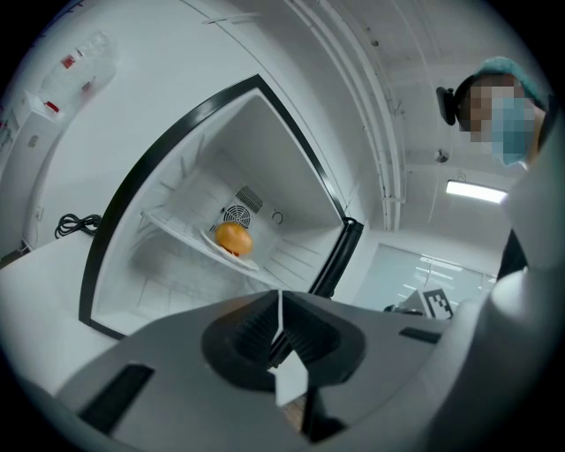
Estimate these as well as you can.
closer to camera (the point at <252, 118> vs the point at <345, 287>)	point at <252, 118>
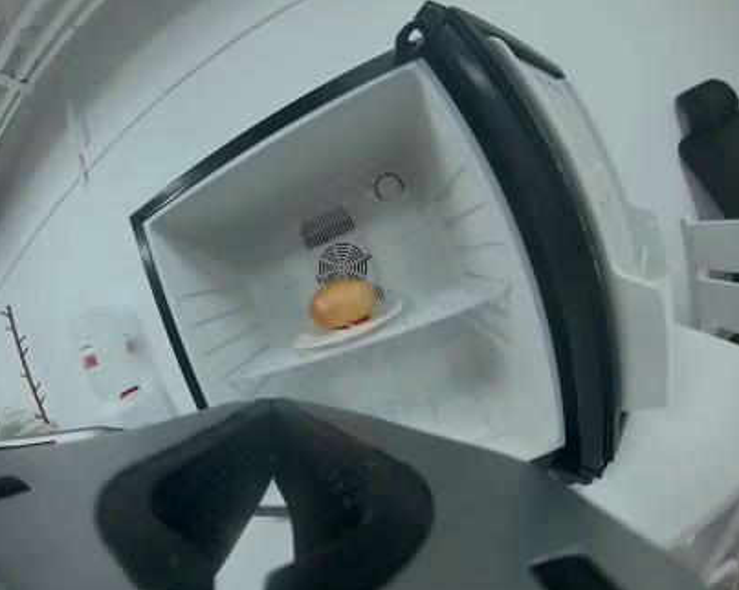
closer to camera (the point at <235, 158> vs the bun at <340, 306>)	point at <235, 158>
